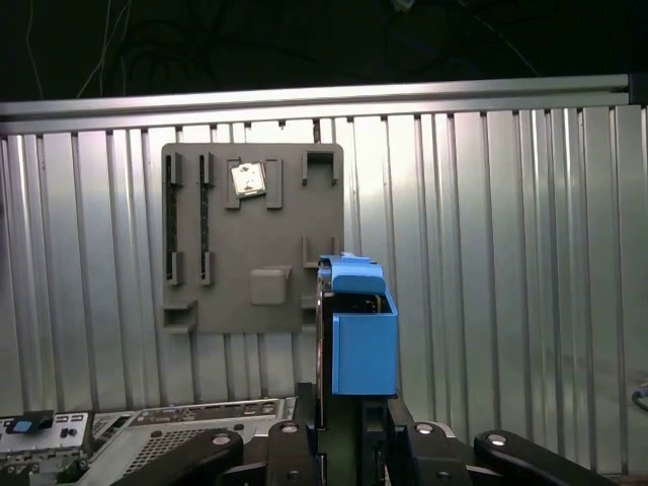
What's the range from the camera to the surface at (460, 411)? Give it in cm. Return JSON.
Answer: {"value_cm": 48.2}
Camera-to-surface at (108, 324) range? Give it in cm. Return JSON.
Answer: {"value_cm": 46.3}
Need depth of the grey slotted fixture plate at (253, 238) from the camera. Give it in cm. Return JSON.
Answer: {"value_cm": 45.8}
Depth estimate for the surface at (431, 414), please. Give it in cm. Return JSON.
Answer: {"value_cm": 48.0}
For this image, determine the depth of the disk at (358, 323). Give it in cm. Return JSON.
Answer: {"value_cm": 11.7}
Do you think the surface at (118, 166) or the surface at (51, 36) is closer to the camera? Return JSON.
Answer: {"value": "surface at (118, 166)"}
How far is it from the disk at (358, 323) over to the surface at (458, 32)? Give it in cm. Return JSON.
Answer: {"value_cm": 143.9}
